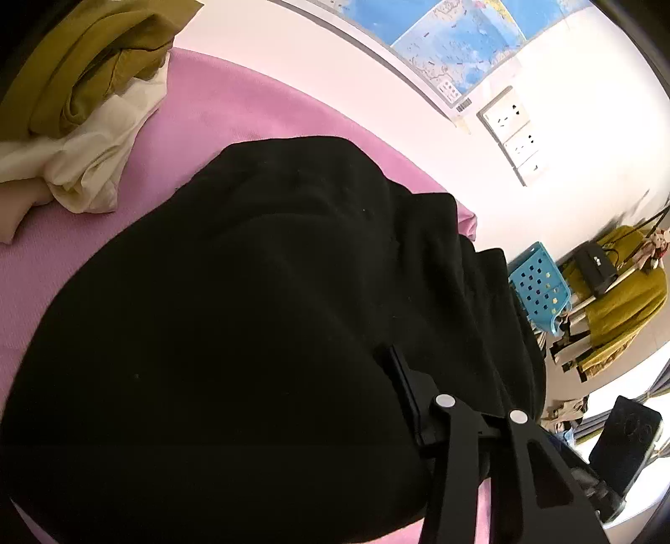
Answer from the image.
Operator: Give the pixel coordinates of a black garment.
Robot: 260,317
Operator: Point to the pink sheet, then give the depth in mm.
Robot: 218,109, 213 mm
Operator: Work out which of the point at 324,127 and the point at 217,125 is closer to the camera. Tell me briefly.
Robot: the point at 217,125
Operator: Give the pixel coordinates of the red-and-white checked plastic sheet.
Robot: I don't see the red-and-white checked plastic sheet anywhere in the frame.
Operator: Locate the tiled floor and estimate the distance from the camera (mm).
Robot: I can't answer that: there isn't a tiled floor in the photo.
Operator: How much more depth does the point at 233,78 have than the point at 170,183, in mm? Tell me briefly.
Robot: Roughly 55 mm farther from the camera.
